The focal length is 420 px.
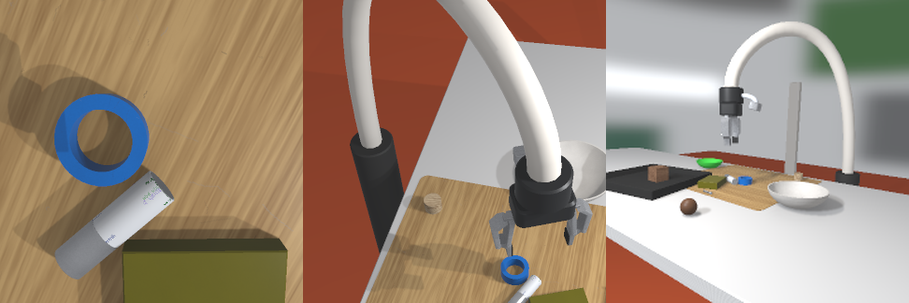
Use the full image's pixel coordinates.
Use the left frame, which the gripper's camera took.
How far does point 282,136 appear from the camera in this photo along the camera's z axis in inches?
9.14

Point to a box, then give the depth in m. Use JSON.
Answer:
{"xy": [204, 294], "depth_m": 0.227}

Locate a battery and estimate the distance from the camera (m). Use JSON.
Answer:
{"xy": [113, 226], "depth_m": 0.223}

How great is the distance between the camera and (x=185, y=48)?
0.227m

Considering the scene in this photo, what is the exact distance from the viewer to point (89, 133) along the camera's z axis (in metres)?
0.237

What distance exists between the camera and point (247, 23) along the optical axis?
0.224 metres

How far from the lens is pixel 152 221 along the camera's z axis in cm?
24.3

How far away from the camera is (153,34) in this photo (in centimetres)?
22.7
